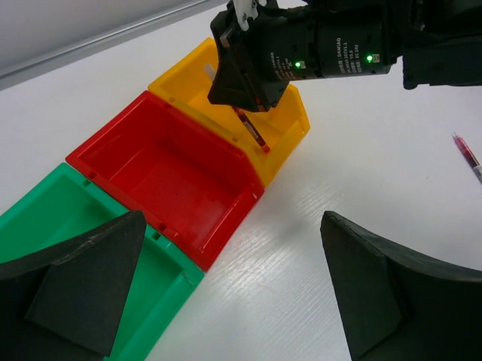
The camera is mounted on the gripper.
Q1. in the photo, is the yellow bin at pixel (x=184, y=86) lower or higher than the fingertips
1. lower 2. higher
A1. 2.

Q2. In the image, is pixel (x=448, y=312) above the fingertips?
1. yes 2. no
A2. 2.

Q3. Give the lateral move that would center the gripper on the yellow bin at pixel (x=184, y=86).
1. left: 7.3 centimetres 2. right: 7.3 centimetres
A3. 1.

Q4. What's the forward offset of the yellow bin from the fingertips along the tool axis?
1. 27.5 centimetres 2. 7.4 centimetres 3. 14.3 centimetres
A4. 1.

